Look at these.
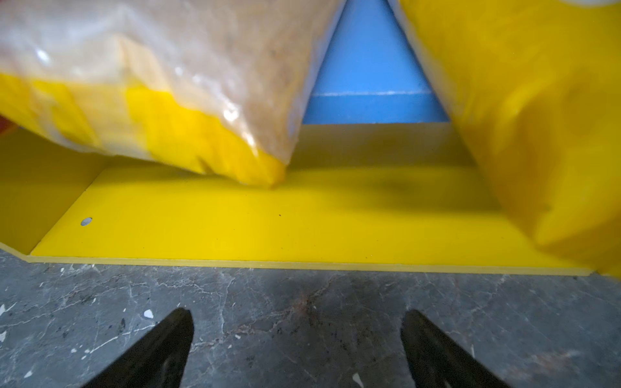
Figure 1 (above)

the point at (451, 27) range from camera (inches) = 2.7
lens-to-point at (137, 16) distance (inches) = 1.5
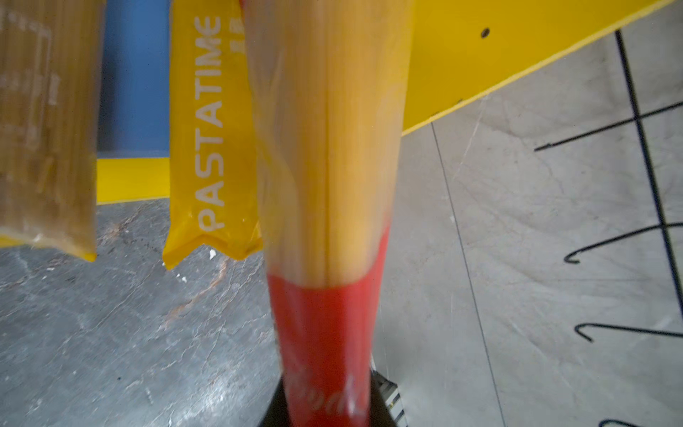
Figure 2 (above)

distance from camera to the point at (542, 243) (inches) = 9.6
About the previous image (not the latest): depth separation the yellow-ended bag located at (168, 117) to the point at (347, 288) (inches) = 5.3
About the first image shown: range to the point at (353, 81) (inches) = 3.5
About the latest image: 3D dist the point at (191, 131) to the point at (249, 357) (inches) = 10.6
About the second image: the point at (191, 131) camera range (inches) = 5.5
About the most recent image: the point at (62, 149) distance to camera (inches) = 4.4
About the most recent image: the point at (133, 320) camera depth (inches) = 9.5
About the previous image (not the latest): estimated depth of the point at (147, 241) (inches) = 8.0
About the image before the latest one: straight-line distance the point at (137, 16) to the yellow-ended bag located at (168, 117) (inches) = 0.7
